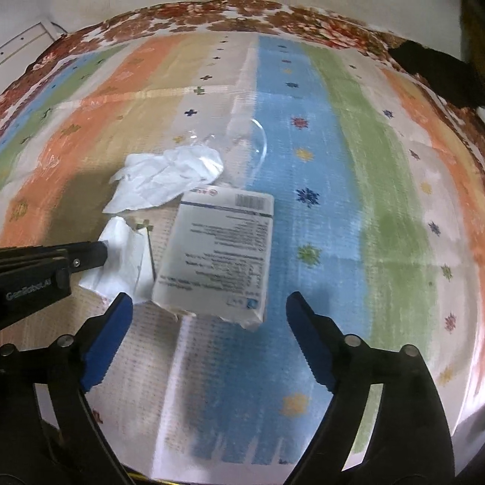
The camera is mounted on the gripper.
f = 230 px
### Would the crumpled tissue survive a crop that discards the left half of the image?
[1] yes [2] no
2

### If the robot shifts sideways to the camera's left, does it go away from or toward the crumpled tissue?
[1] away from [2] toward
2

